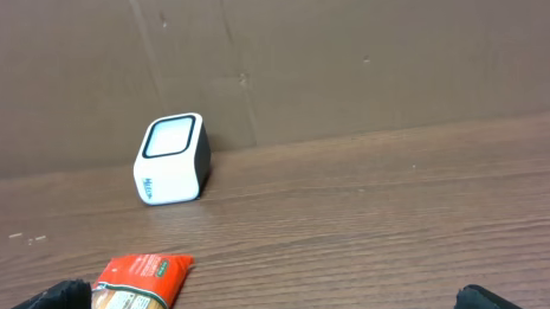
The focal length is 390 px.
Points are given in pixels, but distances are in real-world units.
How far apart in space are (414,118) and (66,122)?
0.624m

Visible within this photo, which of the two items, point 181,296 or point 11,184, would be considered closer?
point 181,296

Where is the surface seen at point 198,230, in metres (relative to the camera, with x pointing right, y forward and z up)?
(-0.094, 0.468, -0.093)

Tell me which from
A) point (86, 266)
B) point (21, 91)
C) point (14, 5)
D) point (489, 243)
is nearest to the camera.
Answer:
point (489, 243)

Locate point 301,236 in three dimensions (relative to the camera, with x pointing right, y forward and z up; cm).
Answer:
(2.8, 41.7, -8.9)

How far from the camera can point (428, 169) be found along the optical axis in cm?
49.2

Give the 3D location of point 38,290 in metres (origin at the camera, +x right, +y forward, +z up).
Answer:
(-0.264, 0.419, -0.152)

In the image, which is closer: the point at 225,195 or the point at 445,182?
the point at 445,182

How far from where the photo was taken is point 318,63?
597 mm

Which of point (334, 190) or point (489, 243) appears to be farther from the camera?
point (334, 190)

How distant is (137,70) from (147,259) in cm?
38.3

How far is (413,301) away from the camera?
31.2 cm

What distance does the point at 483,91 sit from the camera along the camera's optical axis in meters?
0.577

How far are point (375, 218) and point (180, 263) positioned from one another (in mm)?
212

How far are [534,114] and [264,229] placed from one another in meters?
0.443

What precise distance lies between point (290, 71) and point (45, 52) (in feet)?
1.404

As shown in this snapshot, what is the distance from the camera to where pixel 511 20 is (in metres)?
0.529

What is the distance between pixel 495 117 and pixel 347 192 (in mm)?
290

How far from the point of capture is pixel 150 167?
1.722 feet

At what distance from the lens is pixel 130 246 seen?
18.20 inches

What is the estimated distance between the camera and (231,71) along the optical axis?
62.4 cm

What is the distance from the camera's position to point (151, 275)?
35.6cm

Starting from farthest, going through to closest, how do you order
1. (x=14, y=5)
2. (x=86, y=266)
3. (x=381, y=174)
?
(x=14, y=5) → (x=381, y=174) → (x=86, y=266)
